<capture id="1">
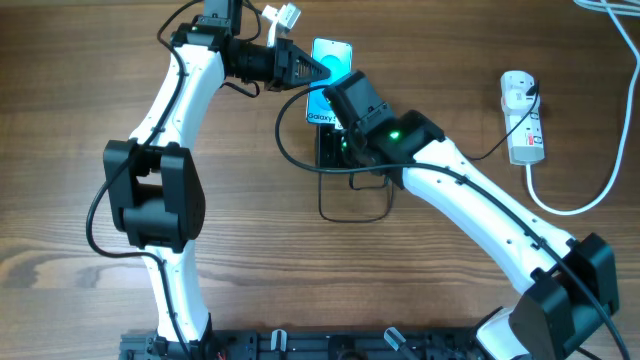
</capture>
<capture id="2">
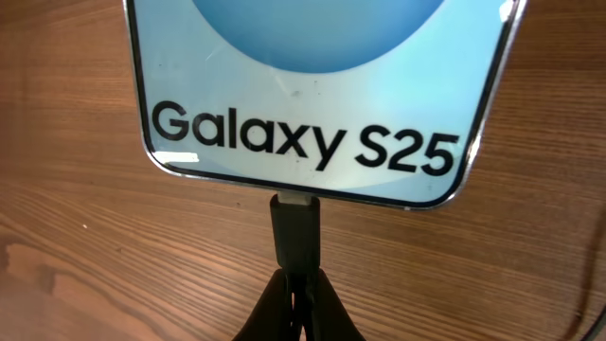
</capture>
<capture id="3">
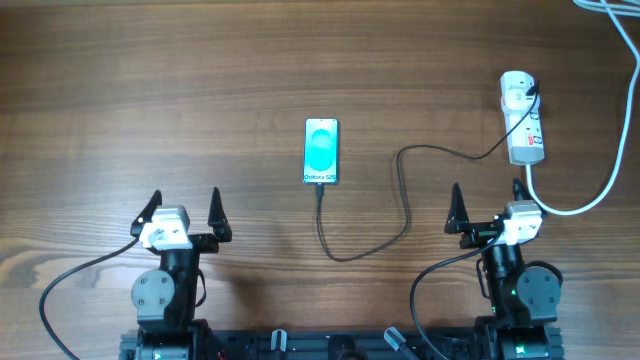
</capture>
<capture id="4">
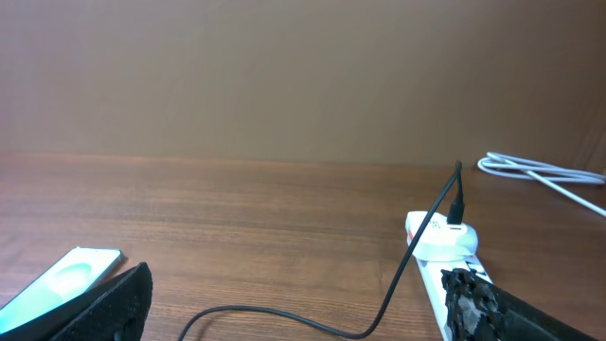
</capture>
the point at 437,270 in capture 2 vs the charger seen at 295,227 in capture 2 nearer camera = The charger seen at 295,227 in capture 2.
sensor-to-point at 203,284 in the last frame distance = 13.2 in.
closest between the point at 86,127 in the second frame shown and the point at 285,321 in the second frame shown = The point at 285,321 in the second frame shown.
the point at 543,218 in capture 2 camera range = 7.9 in.
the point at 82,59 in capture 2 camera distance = 14.9 in.
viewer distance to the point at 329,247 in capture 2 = 10.3 in.
